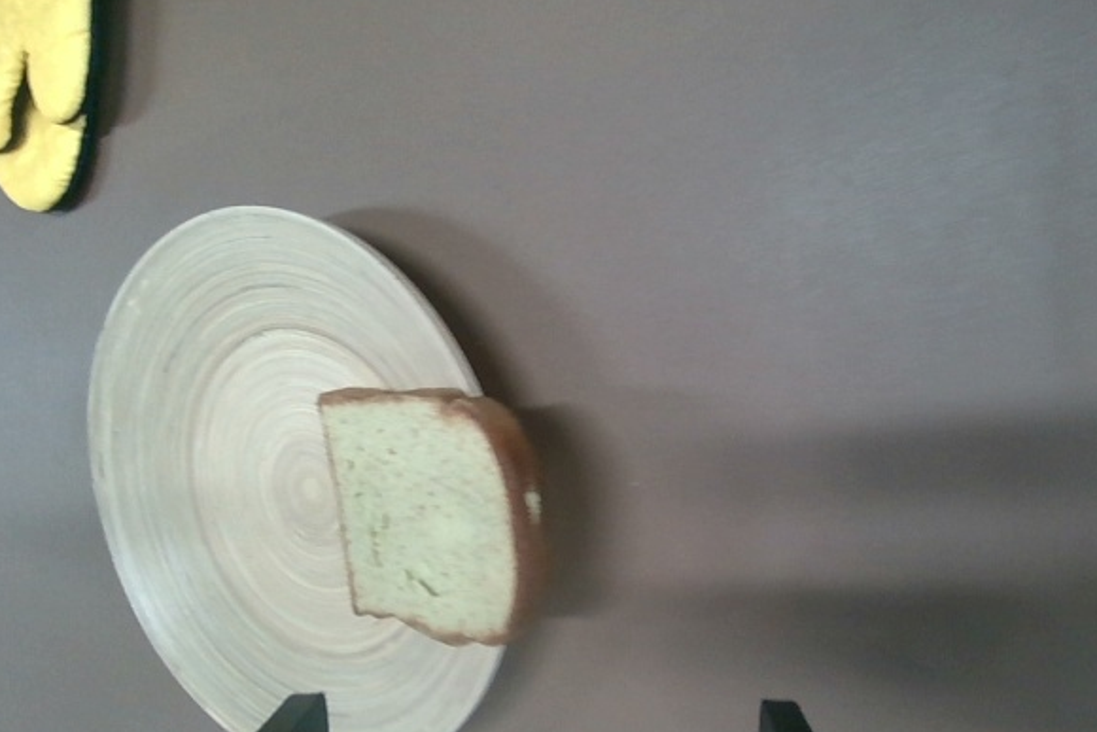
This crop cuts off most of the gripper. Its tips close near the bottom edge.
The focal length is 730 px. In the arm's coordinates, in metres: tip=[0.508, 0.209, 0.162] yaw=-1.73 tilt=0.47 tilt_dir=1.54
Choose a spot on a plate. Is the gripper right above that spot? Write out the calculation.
Plate: at (256, 311)
Where the gripper would land: (746, 530)
Gap right in the picture ~ -0.260 m
Gap up in the picture ~ 0.096 m
Picture right, in the arm's axes = (cos(yaw), sin(yaw)) = (cos(-1.73), sin(-1.73)) = (-0.159, -0.987)
Picture up, in the arm's axes = (-sin(yaw), cos(yaw)) = (0.987, -0.159)
Move = gap right * picture right + gap up * picture up = -0.260 * (-0.159, -0.987) + 0.096 * (0.987, -0.159) = (0.136, 0.241) m
Goal = tip + move = (0.508, 0.209) + (0.136, 0.241) = (0.644, 0.450) m
Length of the move = sqrt(0.136**2 + 0.241**2) = 0.277 m
Lined up (within 0.02 m)? 0.277 >= 0.02, so no
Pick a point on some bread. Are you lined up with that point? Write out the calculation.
Bread: at (432, 466)
Where the gripper would land: (746, 530)
Gap right in the picture ~ -0.118 m
Gap up in the picture ~ 0.029 m
Picture right, in the arm's axes = (cos(yaw), sin(yaw)) = (cos(-1.73), sin(-1.73)) = (-0.159, -0.987)
Picture up, in the arm's axes = (-sin(yaw), cos(yaw)) = (0.987, -0.159)
Move = gap right * picture right + gap up * picture up = -0.118 * (-0.159, -0.987) + 0.029 * (0.987, -0.159) = (0.047, 0.112) m
Goal = tip + move = (0.508, 0.209) + (0.047, 0.112) = (0.555, 0.321) m
Length of the move = sqrt(0.047**2 + 0.112**2) = 0.121 m
Lined up (within 0.02 m)? 0.121 >= 0.02, so no
